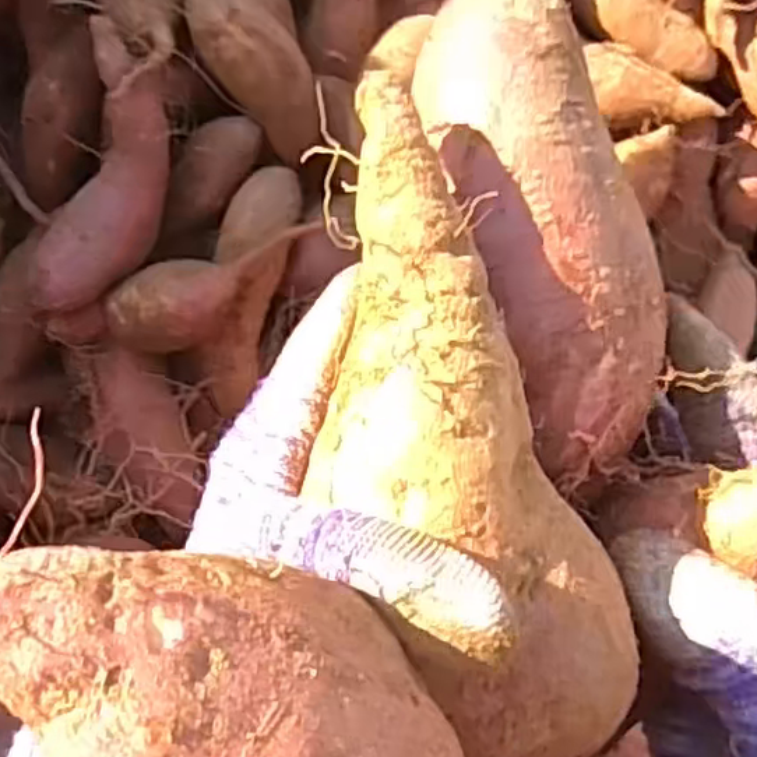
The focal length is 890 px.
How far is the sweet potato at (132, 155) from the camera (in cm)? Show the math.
Opposite edges: (112, 24), (40, 313)
True size ≈ 14.5 cm
Apparent size = √((112 - 40)² + (313 - 24)²) = 298 px
Depth = focal length · true size / apparent size = 890 · 14.5 / 298 = 43.3 cm
